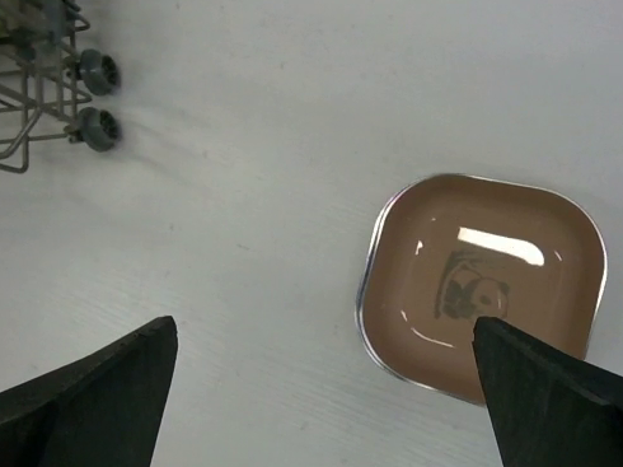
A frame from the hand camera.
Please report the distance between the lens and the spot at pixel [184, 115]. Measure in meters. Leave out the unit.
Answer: 0.417
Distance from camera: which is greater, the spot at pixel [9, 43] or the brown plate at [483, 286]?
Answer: spot at pixel [9, 43]
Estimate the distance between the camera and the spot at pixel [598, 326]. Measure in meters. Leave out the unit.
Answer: 0.347
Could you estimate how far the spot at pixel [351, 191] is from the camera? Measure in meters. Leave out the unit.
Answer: 0.387
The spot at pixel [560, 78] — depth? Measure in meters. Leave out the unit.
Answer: 0.370
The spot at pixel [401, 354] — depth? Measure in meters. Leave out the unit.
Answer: 0.348
